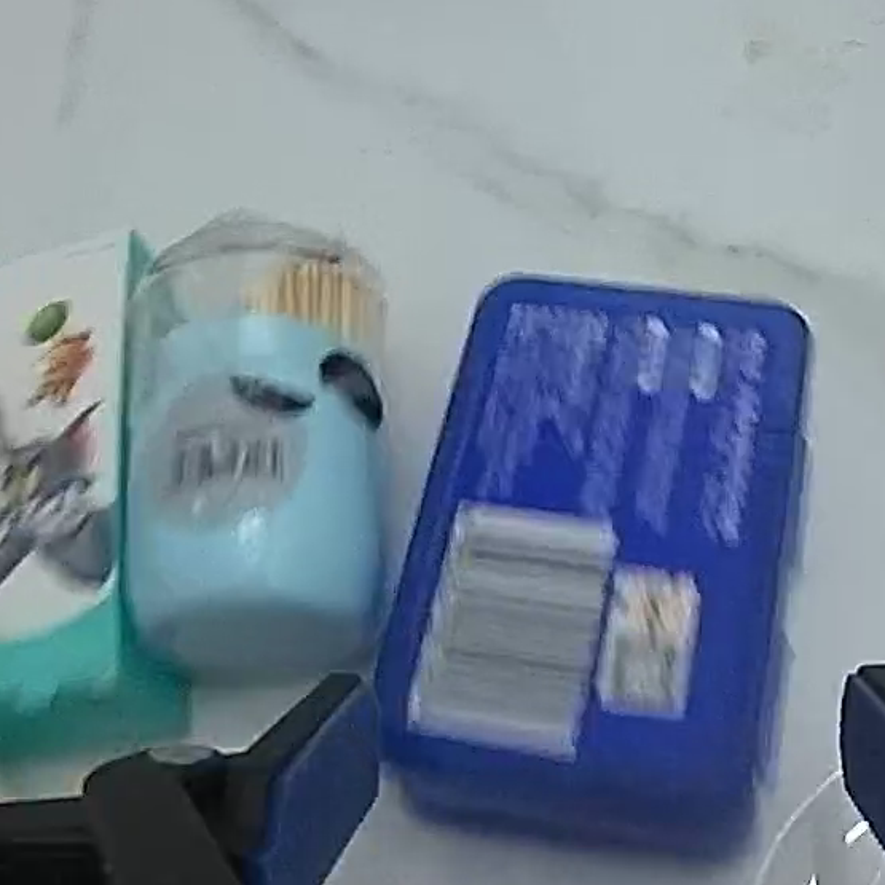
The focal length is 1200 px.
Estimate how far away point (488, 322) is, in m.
0.200
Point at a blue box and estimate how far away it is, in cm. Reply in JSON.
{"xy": [578, 656], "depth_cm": 16.9}
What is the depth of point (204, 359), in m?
0.187
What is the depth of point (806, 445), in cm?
19.8
